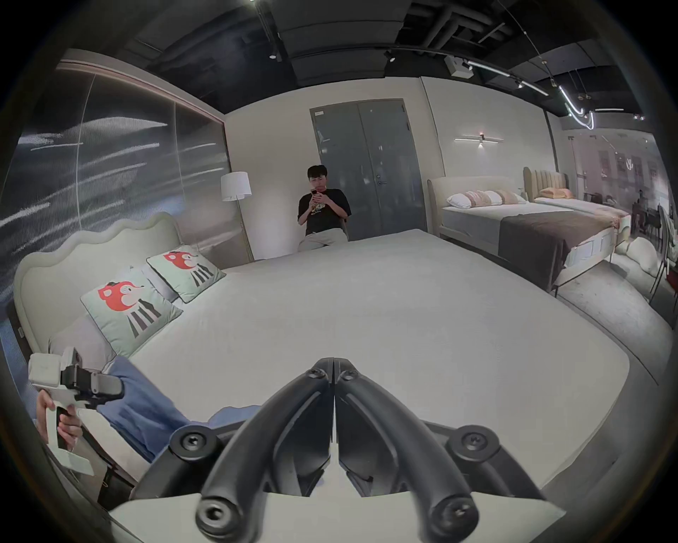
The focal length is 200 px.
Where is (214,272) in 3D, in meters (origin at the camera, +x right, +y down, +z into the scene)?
(-0.849, -0.003, 1.209)

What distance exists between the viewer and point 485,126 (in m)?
2.30

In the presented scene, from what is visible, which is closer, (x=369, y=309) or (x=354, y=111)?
(x=369, y=309)

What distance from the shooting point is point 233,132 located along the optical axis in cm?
243.4

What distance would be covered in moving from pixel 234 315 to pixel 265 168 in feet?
8.95

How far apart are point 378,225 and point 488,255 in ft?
5.59

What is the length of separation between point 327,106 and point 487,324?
10.931 ft

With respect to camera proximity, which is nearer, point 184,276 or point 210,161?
point 184,276

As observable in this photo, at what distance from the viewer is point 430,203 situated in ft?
9.33

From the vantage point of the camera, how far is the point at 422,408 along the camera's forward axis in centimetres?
24.9

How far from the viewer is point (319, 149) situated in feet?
8.55

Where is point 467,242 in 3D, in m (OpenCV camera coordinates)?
(1.557, -0.370, 2.110)

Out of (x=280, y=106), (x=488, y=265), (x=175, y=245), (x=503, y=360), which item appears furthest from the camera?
(x=280, y=106)

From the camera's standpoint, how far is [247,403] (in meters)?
0.31

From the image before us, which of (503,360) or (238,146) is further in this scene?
(238,146)

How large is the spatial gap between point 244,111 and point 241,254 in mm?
2354

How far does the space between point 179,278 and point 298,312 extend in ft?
2.92

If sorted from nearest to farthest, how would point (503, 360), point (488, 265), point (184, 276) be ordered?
point (503, 360) < point (488, 265) < point (184, 276)

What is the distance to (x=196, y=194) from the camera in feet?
5.93

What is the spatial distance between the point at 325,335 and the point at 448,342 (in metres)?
0.29

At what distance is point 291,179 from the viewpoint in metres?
2.73

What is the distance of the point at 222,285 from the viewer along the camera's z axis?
108.4 centimetres

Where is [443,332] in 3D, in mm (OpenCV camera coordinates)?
(235, 134, 400)
